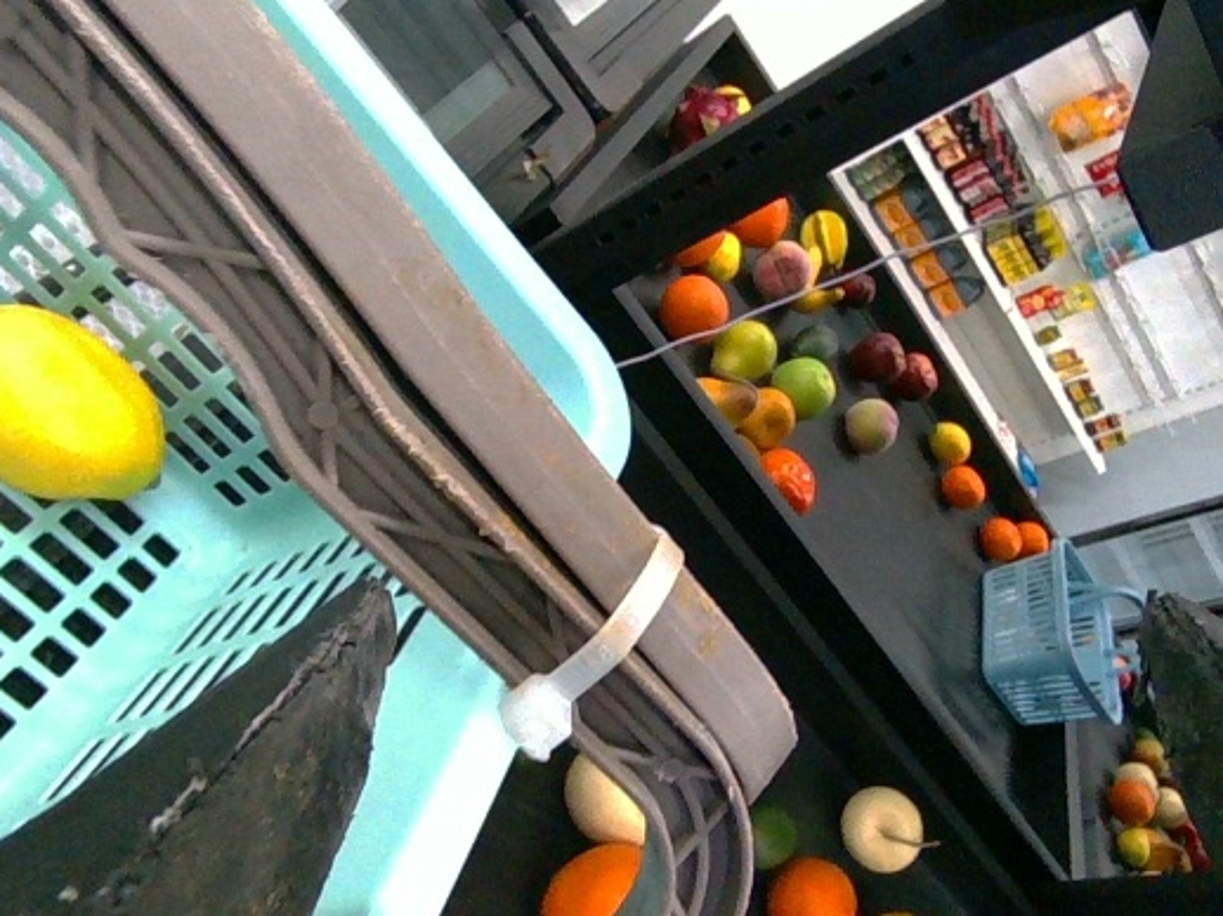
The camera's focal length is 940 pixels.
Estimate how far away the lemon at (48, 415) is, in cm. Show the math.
Physical span ~ 6.7 cm
Opposite edges: (48, 310), (48, 501)
Apparent span = 501 - 310 = 191 px
Distance = focal length * physical span / apparent span = 940 * 6.7 / 191 = 33.0 cm
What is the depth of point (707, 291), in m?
1.07
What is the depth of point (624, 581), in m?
0.12
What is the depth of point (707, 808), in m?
0.13
